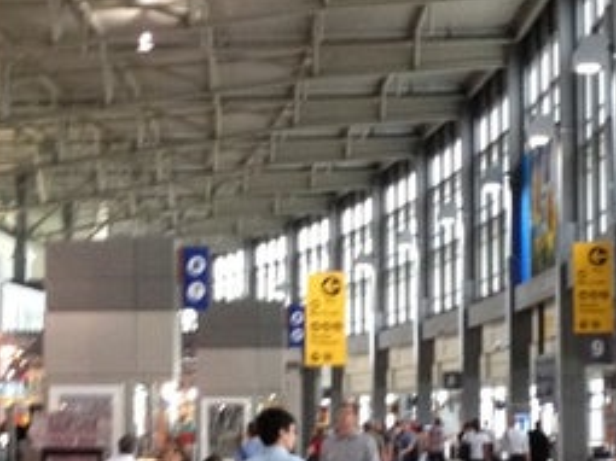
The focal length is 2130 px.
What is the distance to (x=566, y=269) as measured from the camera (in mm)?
44653

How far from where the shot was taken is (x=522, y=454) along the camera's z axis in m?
39.7

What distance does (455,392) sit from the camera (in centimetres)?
6754

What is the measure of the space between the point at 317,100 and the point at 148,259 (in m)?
30.9

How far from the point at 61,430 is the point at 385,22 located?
28.2 m

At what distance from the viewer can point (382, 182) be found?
7892 cm

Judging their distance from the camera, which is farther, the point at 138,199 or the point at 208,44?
the point at 138,199

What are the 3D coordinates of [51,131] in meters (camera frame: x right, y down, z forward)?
(-6.89, -2.67, 57.50)

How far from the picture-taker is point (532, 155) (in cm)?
4953

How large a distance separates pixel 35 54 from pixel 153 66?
9.30 m

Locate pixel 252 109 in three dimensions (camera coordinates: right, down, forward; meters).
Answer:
(-1.52, -3.31, 58.41)

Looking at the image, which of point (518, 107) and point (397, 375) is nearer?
point (518, 107)

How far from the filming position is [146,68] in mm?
49214

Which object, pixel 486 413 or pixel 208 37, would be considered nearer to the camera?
pixel 208 37

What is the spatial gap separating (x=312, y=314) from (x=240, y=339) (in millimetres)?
8625

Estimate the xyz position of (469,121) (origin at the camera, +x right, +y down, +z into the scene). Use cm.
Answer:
(484, -325, 6350)

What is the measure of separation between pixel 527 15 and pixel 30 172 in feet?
51.8

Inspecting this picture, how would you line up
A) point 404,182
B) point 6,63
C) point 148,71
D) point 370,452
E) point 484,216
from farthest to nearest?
point 404,182 > point 484,216 > point 148,71 > point 6,63 > point 370,452

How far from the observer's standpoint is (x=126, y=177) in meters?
70.2

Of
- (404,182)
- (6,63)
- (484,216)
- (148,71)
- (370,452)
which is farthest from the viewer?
(404,182)

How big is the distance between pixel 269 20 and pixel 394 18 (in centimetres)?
580

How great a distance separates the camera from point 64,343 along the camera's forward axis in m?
28.1

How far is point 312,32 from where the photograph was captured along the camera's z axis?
47.1 meters
